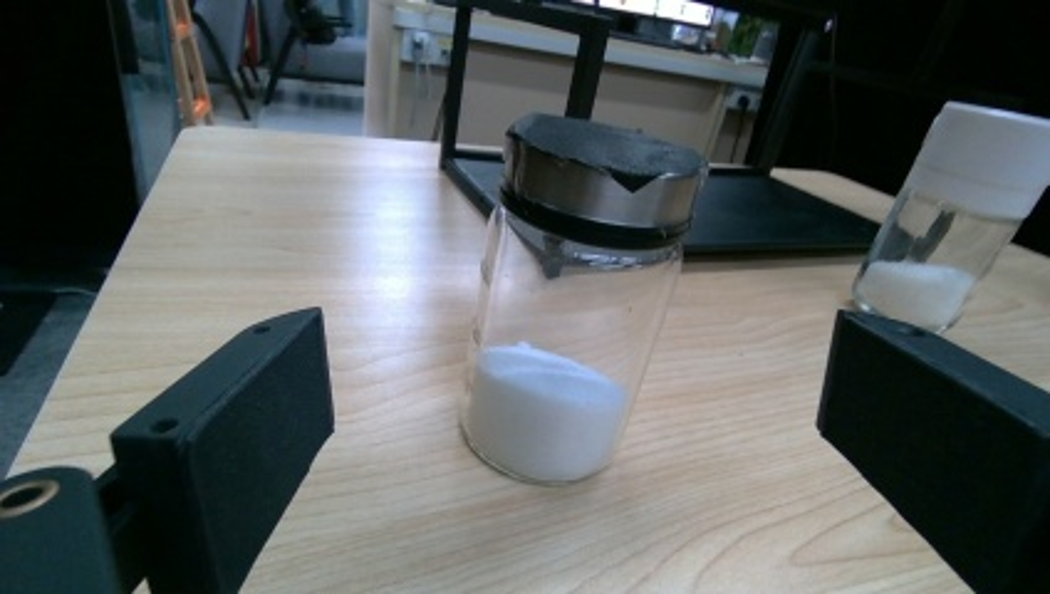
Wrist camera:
Moving the broad white plastic pour lid and the jar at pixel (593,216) only sideways so that one eclipses the other as seen from the camera, which does the eclipsing, the jar or the broad white plastic pour lid? The jar.
Dragging the mouse pointer from the broad white plastic pour lid to the jar in this image, which way would it move, right or left? Left.
Which should a helper touch first if told to work through the objects from right to left in this photo, the jar or the broad white plastic pour lid? The broad white plastic pour lid.
